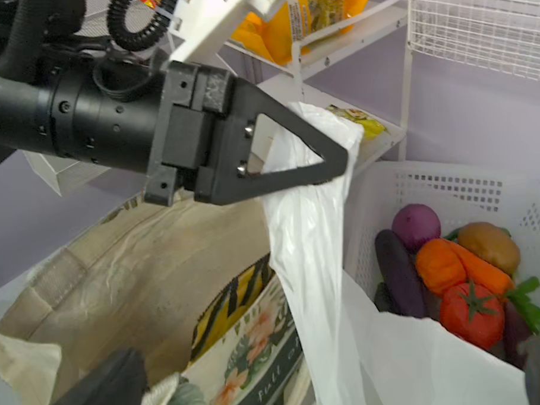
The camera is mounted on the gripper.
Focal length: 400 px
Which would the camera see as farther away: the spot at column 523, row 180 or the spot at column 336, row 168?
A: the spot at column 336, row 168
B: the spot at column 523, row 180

B

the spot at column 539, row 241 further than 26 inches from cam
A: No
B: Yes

A

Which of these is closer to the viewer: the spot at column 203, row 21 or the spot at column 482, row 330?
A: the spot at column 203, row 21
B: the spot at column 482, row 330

A

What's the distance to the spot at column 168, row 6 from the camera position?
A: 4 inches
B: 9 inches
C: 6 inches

B

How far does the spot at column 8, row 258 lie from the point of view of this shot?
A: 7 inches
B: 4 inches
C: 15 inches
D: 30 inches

D

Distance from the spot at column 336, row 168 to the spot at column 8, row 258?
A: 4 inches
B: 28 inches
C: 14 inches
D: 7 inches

B

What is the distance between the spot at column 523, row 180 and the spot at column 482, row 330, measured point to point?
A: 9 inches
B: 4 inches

A

